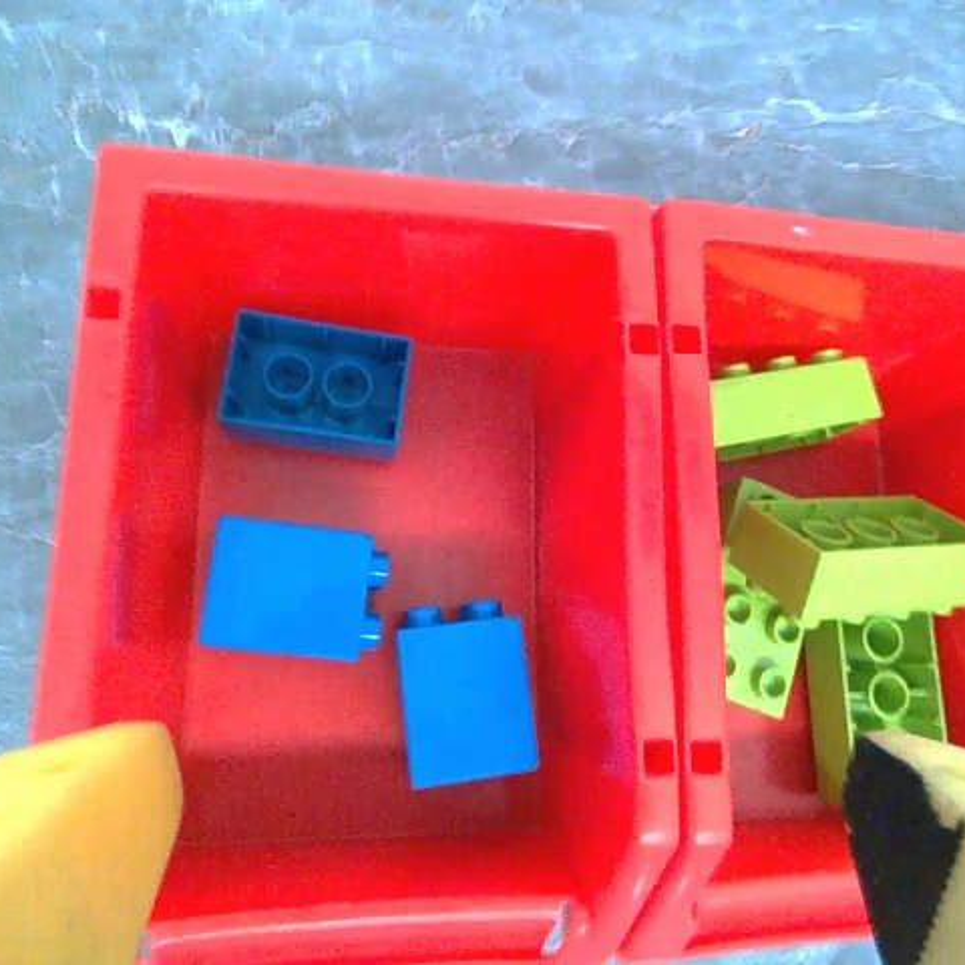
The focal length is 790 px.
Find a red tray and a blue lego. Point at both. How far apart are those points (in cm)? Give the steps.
Red tray: pixel (519, 493), depth ≈ 24.0 cm
Blue lego: pixel (314, 387), depth ≈ 21.9 cm
Difference across the image ≈ 6.5 cm
Depth difference = 24.0 − 21.9 = 2.1 cm
Distance = √(difference across the image² + depth difference²) = √(6.5² + 2.1²) = 6.8 cm
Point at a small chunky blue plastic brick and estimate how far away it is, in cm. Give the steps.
Location: (288, 592)
Edges: (210, 580), (366, 600)
Apparent size = √((366 − 210)² + (600 − 580)²) = 157 px
Actual size ≈ 3.7 cm
Depth = focal length × actual size ÷ apparent size = 790 × 3.7 ÷ 157 = 18.6 cm
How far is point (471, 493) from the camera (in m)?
0.237
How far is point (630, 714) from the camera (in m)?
0.159
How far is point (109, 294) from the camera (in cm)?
15.3
